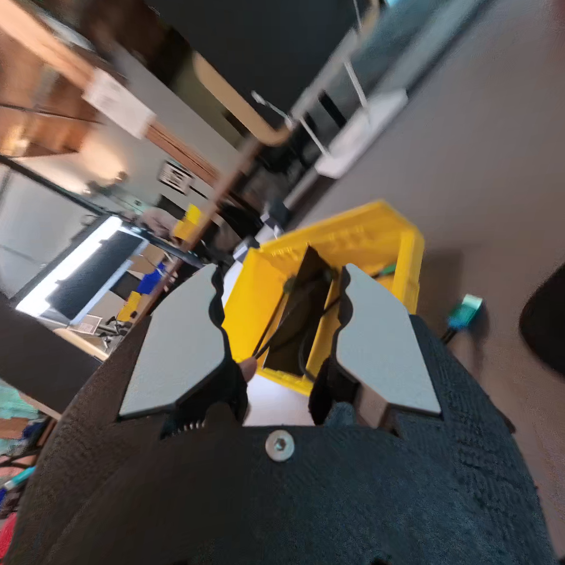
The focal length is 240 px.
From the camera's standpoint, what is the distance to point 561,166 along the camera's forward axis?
0.237m

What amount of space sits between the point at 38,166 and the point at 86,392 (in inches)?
232.89

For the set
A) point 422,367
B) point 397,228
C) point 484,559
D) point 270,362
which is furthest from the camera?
point 270,362

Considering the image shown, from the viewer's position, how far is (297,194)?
712 millimetres

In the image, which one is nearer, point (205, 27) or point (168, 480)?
point (168, 480)

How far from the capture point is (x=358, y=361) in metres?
0.072

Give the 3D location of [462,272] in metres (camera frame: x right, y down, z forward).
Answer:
(0.195, -0.010, 0.257)

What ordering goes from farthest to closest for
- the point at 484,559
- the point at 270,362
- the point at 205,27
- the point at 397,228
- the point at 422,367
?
1. the point at 205,27
2. the point at 270,362
3. the point at 397,228
4. the point at 422,367
5. the point at 484,559

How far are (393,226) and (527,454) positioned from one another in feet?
0.719

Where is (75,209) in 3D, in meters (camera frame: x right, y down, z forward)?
(-3.556, -1.246, 4.072)

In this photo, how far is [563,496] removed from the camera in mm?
149

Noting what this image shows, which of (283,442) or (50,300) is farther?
(50,300)

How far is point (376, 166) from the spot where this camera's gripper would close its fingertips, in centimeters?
44.4

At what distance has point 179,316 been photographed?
89 mm

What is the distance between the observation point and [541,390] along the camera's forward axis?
0.580 feet

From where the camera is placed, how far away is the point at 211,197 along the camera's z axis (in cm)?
201.9

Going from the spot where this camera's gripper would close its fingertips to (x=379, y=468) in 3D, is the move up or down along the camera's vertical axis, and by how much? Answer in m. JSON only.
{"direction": "down", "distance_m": 0.046}

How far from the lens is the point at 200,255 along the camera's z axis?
1.896 metres

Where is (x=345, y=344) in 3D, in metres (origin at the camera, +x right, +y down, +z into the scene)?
(0.021, 0.020, 0.077)

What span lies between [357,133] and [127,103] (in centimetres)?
247.6

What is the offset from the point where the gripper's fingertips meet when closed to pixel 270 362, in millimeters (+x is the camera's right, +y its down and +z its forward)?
(-15, 115, 166)

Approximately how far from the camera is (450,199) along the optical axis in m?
0.313

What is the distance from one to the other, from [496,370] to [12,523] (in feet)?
5.715

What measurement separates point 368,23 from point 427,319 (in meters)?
0.590

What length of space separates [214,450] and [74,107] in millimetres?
7125

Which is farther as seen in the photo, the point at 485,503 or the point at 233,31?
the point at 233,31

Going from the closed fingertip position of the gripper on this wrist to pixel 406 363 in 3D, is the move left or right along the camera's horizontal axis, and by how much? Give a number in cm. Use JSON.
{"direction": "right", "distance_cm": 3.8}
